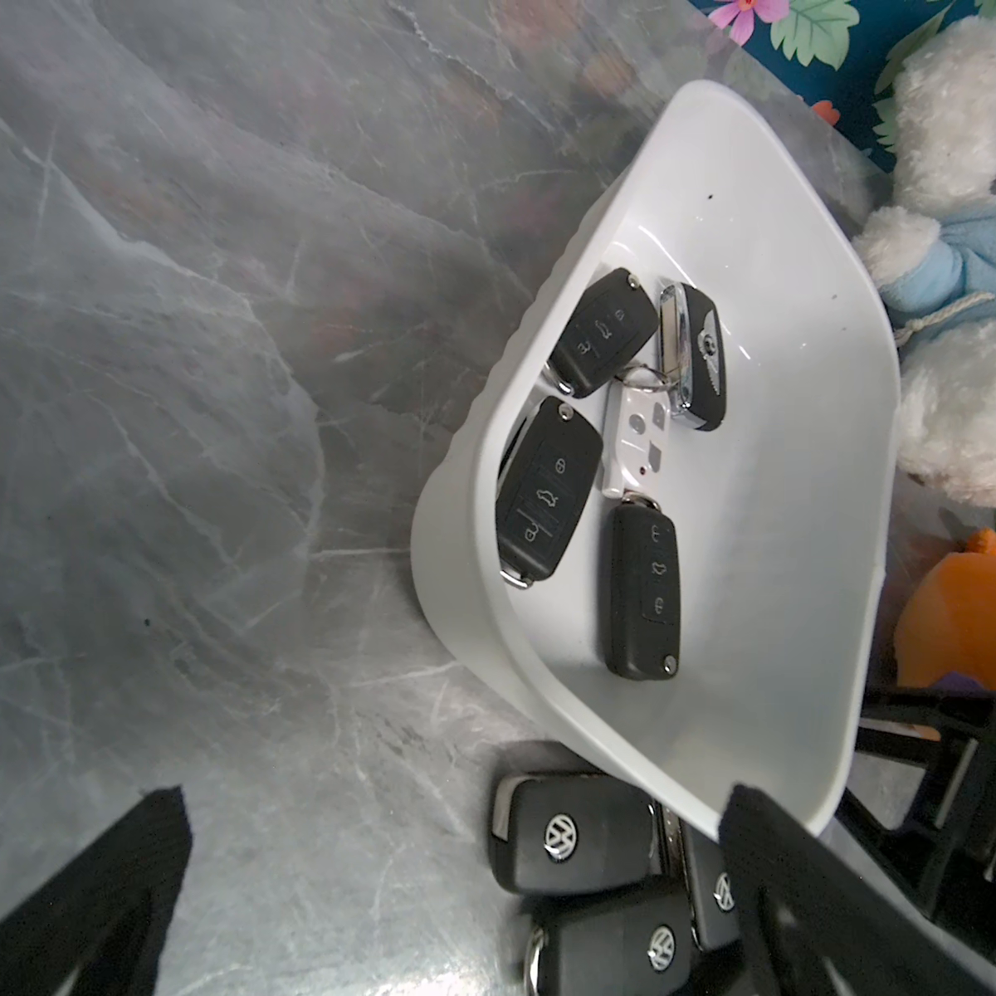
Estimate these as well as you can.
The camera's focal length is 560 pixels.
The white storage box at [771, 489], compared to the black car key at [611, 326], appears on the right side in the image.
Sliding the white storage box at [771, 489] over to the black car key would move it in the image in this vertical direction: up.
